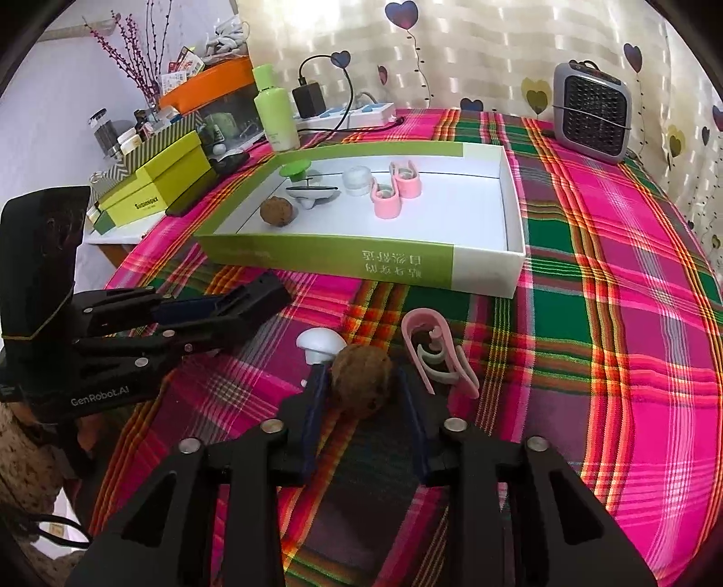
Query: Please determine whether the spot at pixel (289, 130) is closer to the camera than the spot at pixel (369, 330).
Result: no
Query: Is the camera closer to the spot at pixel (467, 311) than to the spot at pixel (491, 202)?
Result: yes
Query: Give me the depth of the spot at pixel (306, 219). Report lengths in cm. Roughly is fine.
Result: Estimated at 23 cm.
Query: Looking at this photo, what's the depth of the spot at pixel (369, 397)? Report lengths in cm. Roughly is fine.
Result: The depth is 11 cm.
Query: Please tell me the depth of the spot at pixel (200, 451) as seen from the camera. Report lengths in cm. Roughly is fine.
Result: Maybe 6 cm.
Query: Can you estimate how far the spot at pixel (491, 202) is from the spot at pixel (467, 311)? Report lengths in cm. Roughly is fine.
Result: I get 11 cm.
